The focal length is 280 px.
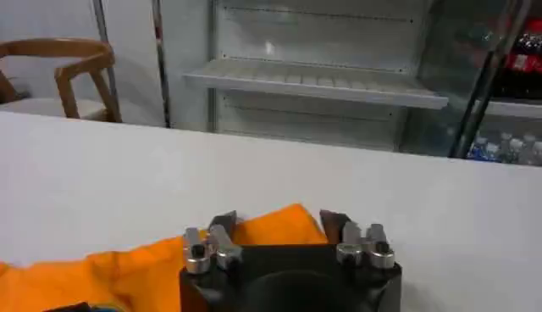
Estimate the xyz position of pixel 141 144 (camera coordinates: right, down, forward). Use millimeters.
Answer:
(-165, -21, 345)

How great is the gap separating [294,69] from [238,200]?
0.992m

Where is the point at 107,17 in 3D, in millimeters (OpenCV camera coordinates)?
(-910, -781, 1510)

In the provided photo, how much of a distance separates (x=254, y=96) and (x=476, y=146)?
0.921 metres

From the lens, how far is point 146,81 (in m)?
1.634

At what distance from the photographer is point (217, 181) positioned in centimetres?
28.3

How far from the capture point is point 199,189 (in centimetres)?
26.8

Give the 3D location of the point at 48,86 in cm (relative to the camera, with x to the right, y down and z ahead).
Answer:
(-141.2, -47.0, 173.6)

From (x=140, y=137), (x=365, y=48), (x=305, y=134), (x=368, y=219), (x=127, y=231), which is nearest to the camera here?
(x=127, y=231)

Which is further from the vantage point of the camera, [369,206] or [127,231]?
[369,206]

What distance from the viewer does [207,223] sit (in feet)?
0.744

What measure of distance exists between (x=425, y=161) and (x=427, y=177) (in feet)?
0.138

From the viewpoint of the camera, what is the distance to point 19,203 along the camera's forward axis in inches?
9.25

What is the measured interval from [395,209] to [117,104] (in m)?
1.836

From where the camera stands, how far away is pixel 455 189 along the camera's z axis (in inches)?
11.58

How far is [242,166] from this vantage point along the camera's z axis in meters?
0.311

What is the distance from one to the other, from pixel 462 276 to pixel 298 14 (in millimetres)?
1209

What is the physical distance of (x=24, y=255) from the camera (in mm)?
188

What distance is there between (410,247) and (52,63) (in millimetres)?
2126

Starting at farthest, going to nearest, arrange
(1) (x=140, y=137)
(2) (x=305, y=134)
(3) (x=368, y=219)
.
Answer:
(2) (x=305, y=134) > (1) (x=140, y=137) > (3) (x=368, y=219)

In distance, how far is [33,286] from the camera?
168 mm

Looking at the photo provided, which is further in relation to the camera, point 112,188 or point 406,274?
point 112,188

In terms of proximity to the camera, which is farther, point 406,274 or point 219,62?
point 219,62
